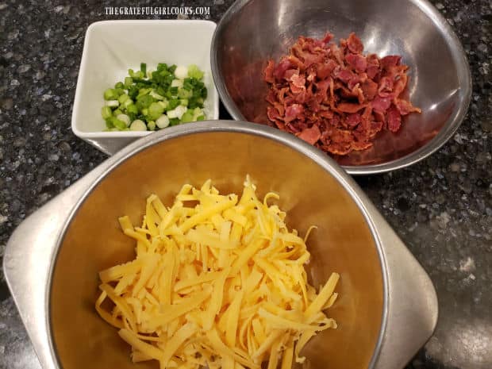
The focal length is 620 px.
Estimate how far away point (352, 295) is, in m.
0.359
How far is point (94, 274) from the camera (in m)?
0.362
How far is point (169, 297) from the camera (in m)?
0.356
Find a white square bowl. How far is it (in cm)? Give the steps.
Pixel: (128, 55)
Edge pixels: (71, 117), (211, 21)
Span in pixels = √((211 − 71)² + (117 − 21)²) = 170 px
Physical span ≈ 12.7 cm
Distance from the camera = focal length × physical span ÷ span in pixels = 620 × 12.7 ÷ 170 = 46.3 cm
